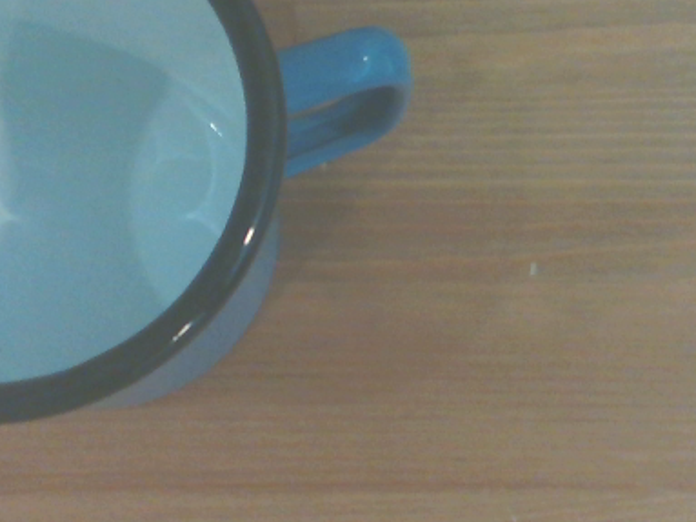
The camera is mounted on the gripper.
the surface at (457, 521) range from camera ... 9.3 inches
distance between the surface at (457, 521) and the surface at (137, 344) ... 4.0 inches
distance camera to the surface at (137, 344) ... 6.4 inches
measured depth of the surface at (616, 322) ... 9.6 inches
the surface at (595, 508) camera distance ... 9.3 inches
